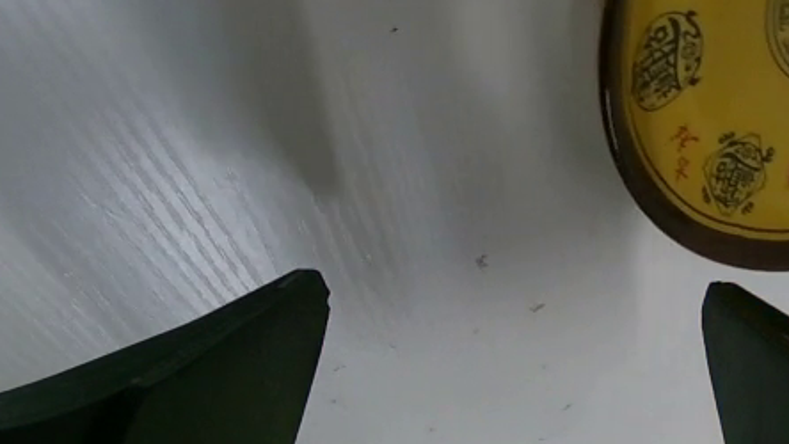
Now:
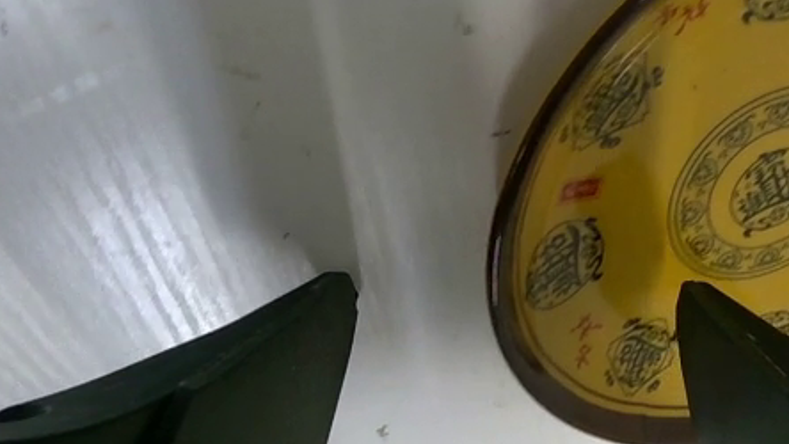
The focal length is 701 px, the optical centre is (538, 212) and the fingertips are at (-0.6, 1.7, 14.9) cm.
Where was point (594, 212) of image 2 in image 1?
[695, 5]
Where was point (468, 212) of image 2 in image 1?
[574, 1]
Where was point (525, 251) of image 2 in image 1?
[631, 41]
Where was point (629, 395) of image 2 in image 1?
[726, 215]
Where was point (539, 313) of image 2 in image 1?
[642, 112]
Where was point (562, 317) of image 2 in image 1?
[662, 122]
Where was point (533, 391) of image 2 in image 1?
[638, 196]
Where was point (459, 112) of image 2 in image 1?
out of view
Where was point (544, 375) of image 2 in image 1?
[647, 180]
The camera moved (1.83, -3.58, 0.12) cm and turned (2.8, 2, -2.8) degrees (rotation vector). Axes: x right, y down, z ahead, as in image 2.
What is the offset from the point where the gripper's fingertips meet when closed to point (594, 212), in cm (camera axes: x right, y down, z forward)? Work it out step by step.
Same point in image 1: (695, 5)
Lens distortion: small
With the camera's turn undone = (695, 5) rotated by (-2.8, -2, 2.8) degrees = (677, 50)
Parallax in y = 50 − 212 = -162 px
Pixels from centre = 50 − 212 = -162 px
Depth = (focal length × move down − pixels from centre × move ahead) / parallax = (701 × (-3.58) − (-162) × 0.12) / (-162) = (-2509.58 − (-19.44)) / (-162) = -2490.14 / (-162) = 15.4 cm
Right of the camera = (x − centre x) × depth / focal length = (594 − 538) × 15.4 / 701 = 1.2 cm
Down from the camera = (y − centre y) × depth / focal length = (212 − 212) × 15.4 / 701 = 0.0 cm
Offset = (right, down, depth) − fingertips = (1.2, 0.0, 15.4) − (-0.6, 1.7, 14.9) = (1.8, -1.7, 0.5) cm
Would the fingertips close on that exact spot? no
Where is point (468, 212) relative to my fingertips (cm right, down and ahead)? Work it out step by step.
Same point in image 1: (574, 1)
Lens distortion: small
With the camera's turn undone = (574, 1) rotated by (-2.8, -2, 2.8) degrees = (558, 39)
Parallax in y = 39 − 212 = -173 px
Pixels from centre = 39 − 212 = -173 px
Depth = (focal length × move down − pixels from centre × move ahead) / parallax = (701 × (-3.58) − (-173) × 0.12) / (-173) = (-2509.58 − (-20.76)) / (-173) = -2488.82 / (-173) = 14.4 cm
Right of the camera = (x − centre x) × depth / focal length = (468 − 538) × 14.4 / 701 = -1.4 cm
Down from the camera = (y − centre y) × depth / focal length = (212 − 212) × 14.4 / 701 = 0.0 cm
Offset = (right, down, depth) − fingertips = (-1.4, 0.0, 14.4) − (-0.6, 1.7, 14.9) = (-0.8, -1.7, -0.5) cm
Would the fingertips close on that exact spot? maybe
